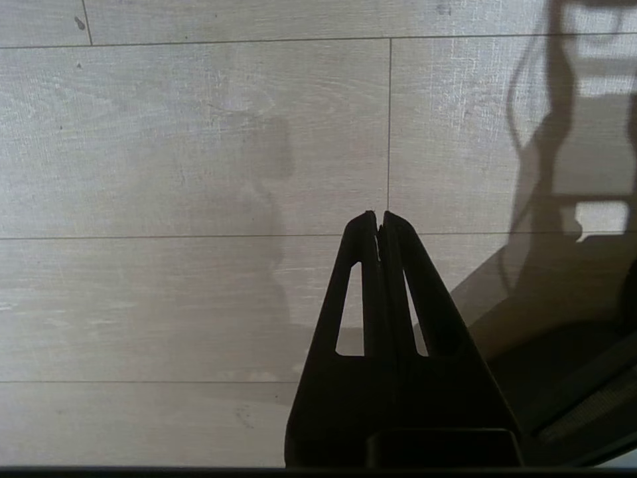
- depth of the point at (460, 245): 46.5 centimeters
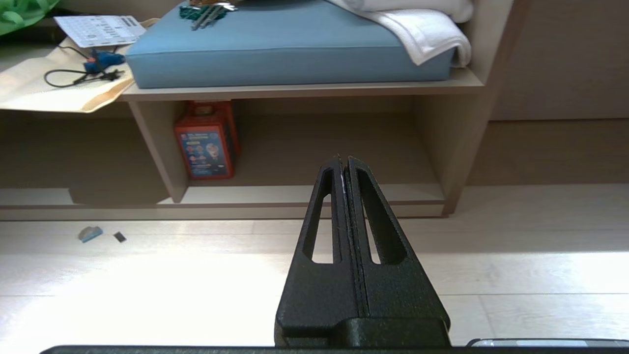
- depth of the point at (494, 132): 127.8 centimeters
